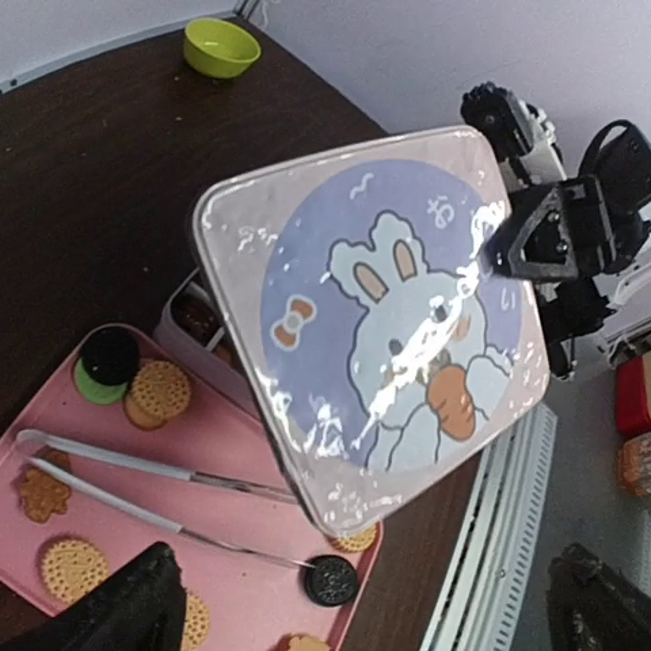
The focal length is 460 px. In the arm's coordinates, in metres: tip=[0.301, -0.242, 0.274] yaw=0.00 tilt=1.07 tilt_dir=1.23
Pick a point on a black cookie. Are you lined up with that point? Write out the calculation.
Black cookie: pixel (330, 582)
Where the gripper would land if lowered vertically: (179, 572)
Error right in the image ≈ 0.123 m
Error up in the image ≈ 0.003 m
Image right, in the arm's axes = (cos(yaw), sin(yaw)) = (cos(0.00), sin(0.00)) = (1.000, 0.000)
Image up, in the arm's axes = (-sin(yaw), cos(yaw)) = (0.000, 1.000)
Move = error right × image right + error up × image up = 0.123 × (1.000, 0.000) + 0.003 × (0.000, 1.000) = (0.123, 0.003) m
Goal = tip + move = (0.301, -0.242) + (0.123, 0.003) = (0.424, -0.239) m
Length of the move = √(0.123² + 0.003²) = 0.123 m
Lined up (within 0.02 m)? 0.123 ≥ 0.02, so no
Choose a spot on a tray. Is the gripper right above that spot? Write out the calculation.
Tray: pixel (255, 597)
Where the gripper would land if lowered vertically: (179, 572)
Error right in the image ≈ 0.062 m
Error up in the image ≈ -0.013 m
Image right, in the arm's axes = (cos(yaw), sin(yaw)) = (cos(0.00), sin(0.00)) = (1.000, 0.000)
Image up, in the arm's axes = (-sin(yaw), cos(yaw)) = (0.000, 1.000)
Move = error right × image right + error up × image up = 0.062 × (1.000, 0.000) + (-0.013) × (0.000, 1.000) = (0.062, -0.013) m
Goal = tip + move = (0.301, -0.242) + (0.062, -0.013) = (0.363, -0.255) m
Length of the move = √(0.062² + (-0.013)²) = 0.063 m
Lined up (within 0.02 m)? 0.063 ≥ 0.02, so no
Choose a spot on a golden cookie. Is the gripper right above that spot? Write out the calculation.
Golden cookie: pixel (73, 566)
Where the gripper would land if lowered vertically: (179, 572)
Error right in the image ≈ -0.078 m
Error up in the image ≈ -0.010 m
Image right, in the arm's axes = (cos(yaw), sin(yaw)) = (cos(0.00), sin(0.00)) = (1.000, 0.000)
Image up, in the arm's axes = (-sin(yaw), cos(yaw)) = (0.000, 1.000)
Move = error right × image right + error up × image up = -0.078 × (1.000, 0.000) + (-0.010) × (0.000, 1.000) = (-0.078, -0.010) m
Goal = tip + move = (0.301, -0.242) + (-0.078, -0.010) = (0.223, -0.252) m
Length of the move = √((-0.078)² + (-0.010)²) = 0.079 m
Lined up (within 0.02 m)? 0.079 ≥ 0.02, so no
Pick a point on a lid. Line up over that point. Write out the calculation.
Lid: pixel (391, 358)
Where the gripper would land if lowered vertically: (179, 572)
Error right in the image ≈ 0.053 m
Error up in the image ≈ 0.102 m
Image right, in the arm's axes = (cos(yaw), sin(yaw)) = (cos(0.00), sin(0.00)) = (1.000, 0.000)
Image up, in the arm's axes = (-sin(yaw), cos(yaw)) = (0.000, 1.000)
Move = error right × image right + error up × image up = 0.053 × (1.000, 0.000) + 0.102 × (0.000, 1.000) = (0.053, 0.102) m
Goal = tip + move = (0.301, -0.242) + (0.053, 0.102) = (0.354, -0.140) m
Length of the move = √(0.053² + 0.102²) = 0.115 m
Lined up to begin with (within 0.02 m)? 0.115 ≥ 0.02, so no
